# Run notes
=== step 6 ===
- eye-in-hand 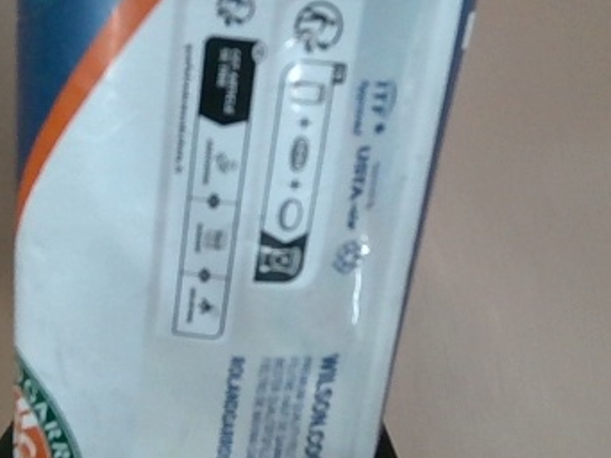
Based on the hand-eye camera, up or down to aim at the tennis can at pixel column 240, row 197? Up
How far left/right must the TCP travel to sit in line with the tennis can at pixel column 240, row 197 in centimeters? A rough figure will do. 1 centimeter right
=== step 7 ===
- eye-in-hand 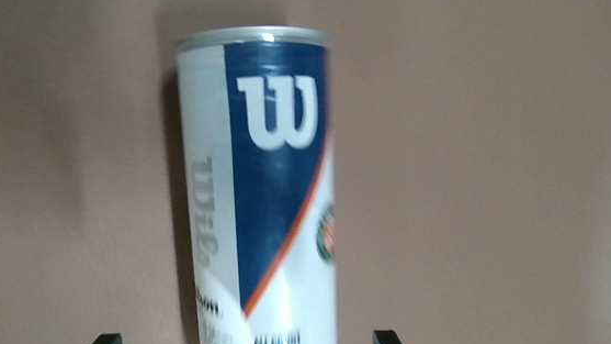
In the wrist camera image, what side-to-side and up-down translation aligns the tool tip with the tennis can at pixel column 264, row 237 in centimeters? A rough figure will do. 1 centimeter right, 3 centimeters up
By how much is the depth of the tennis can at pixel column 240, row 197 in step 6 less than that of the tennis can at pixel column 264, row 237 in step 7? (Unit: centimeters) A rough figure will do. 9 centimeters
